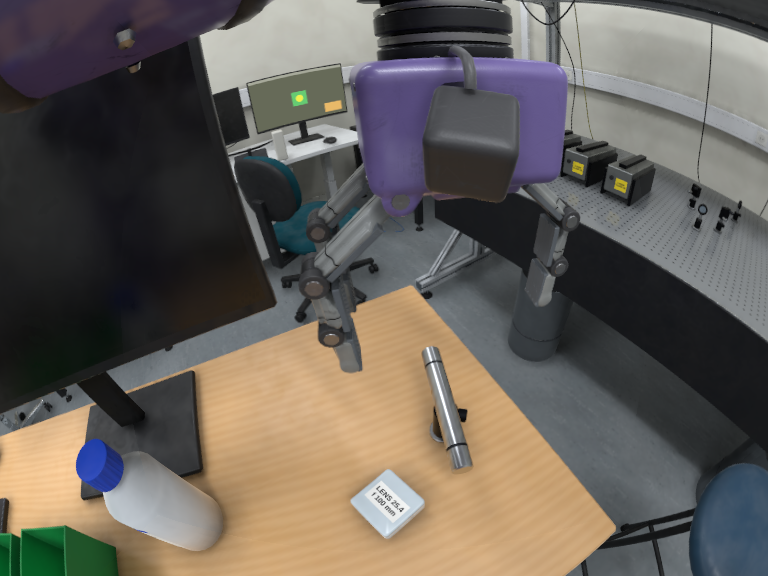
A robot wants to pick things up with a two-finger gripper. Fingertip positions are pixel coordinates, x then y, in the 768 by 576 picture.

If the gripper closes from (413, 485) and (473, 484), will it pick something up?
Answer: No

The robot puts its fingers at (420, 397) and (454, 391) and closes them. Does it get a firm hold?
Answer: Yes

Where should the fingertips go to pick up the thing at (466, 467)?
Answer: [[415, 412], [468, 411]]

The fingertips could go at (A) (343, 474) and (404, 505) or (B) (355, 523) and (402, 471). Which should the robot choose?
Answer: B

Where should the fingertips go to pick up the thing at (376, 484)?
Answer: [[360, 529], [415, 481]]

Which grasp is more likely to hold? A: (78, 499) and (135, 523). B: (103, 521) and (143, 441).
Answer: B

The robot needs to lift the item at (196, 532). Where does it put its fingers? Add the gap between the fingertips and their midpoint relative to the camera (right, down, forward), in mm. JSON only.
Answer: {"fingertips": [[100, 515], [139, 444]], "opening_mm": 75, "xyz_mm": [-211, 153, 177]}

